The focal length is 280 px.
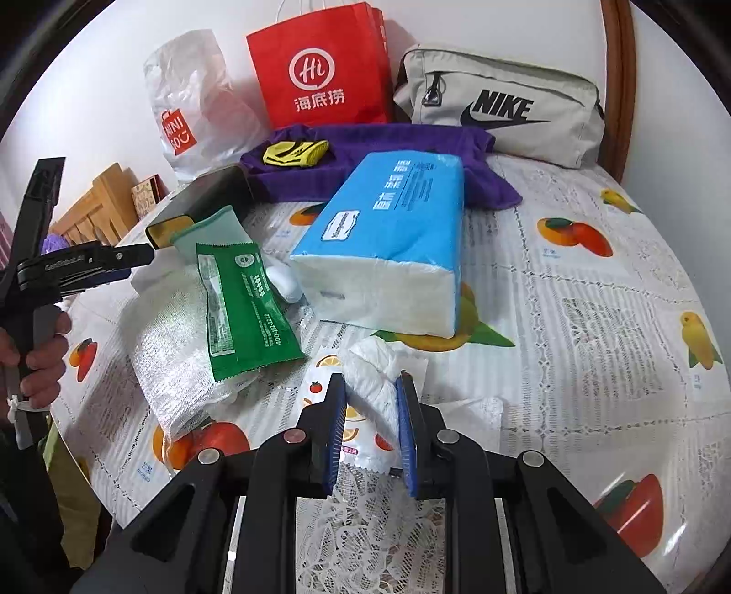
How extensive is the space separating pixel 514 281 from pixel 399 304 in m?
0.095

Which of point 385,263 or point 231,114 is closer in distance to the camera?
point 385,263

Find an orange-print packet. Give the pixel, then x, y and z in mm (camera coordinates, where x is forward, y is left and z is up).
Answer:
(320, 379), at (153, 29, -39)

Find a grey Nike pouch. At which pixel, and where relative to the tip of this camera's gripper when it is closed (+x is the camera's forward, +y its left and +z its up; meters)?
[497,105], offset (0.174, -0.186, 0.341)

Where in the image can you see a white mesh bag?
(173, 337)

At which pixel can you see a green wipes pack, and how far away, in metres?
(242, 301), 0.170 metres

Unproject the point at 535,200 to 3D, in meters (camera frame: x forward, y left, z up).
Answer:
(0.252, -0.179, 0.120)

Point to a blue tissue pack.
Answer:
(389,237)

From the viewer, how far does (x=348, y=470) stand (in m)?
0.119

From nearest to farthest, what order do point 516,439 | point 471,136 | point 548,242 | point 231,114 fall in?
point 516,439 → point 548,242 → point 471,136 → point 231,114

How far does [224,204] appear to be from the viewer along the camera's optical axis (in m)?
0.254

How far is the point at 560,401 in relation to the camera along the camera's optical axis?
0.122 m

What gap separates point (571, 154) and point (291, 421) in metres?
0.501

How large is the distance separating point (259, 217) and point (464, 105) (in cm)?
33.7

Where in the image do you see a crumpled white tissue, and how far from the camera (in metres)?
(370, 374), 0.113 metres

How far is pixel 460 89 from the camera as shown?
12.25 inches

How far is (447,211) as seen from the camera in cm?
14.7

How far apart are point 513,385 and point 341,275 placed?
0.109m

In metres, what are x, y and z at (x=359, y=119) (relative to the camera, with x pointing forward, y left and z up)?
(0.413, 0.022, 0.338)

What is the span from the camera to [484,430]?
0.392 ft

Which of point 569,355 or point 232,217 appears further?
point 232,217

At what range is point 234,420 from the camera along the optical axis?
142mm

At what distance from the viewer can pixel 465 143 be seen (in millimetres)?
314
